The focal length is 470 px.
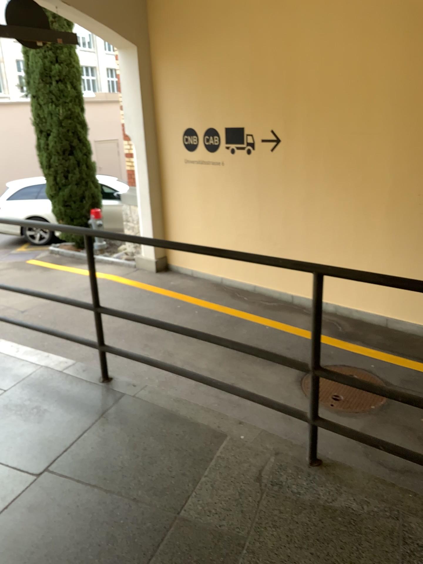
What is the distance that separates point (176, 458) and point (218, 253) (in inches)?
38.1

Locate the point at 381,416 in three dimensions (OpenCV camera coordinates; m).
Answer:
(1.39, 1.15, 3.86)

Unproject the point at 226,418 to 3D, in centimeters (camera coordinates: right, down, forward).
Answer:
(9, 75, 248)

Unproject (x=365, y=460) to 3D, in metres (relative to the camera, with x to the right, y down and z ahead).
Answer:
(1.05, 1.25, 3.20)

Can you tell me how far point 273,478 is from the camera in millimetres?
2043

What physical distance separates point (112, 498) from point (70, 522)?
0.60 ft

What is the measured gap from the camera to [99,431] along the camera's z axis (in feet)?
7.82

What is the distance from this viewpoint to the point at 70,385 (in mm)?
2807

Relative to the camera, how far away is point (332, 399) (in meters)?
4.01

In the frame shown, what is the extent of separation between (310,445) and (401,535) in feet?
1.55

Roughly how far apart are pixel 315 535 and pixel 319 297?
0.89 metres

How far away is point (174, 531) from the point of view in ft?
5.91

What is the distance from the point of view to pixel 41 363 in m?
3.08

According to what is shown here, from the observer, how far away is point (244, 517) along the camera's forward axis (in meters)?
1.85

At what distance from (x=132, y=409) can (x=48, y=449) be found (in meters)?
0.46

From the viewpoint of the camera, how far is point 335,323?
4.91 m

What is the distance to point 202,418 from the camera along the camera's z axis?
8.09 ft
